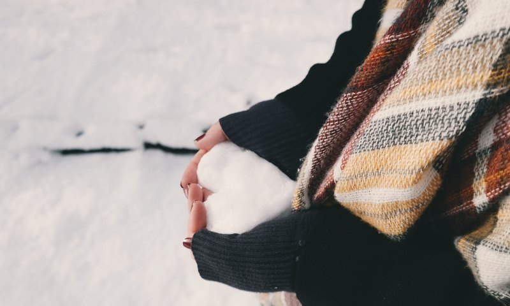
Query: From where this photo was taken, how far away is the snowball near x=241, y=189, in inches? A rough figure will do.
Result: 17
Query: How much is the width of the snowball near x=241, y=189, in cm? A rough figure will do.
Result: 9
